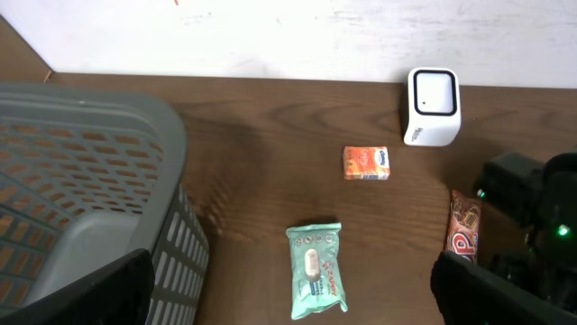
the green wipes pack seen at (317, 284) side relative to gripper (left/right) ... Right
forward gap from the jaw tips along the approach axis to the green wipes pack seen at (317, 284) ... 21.4 cm
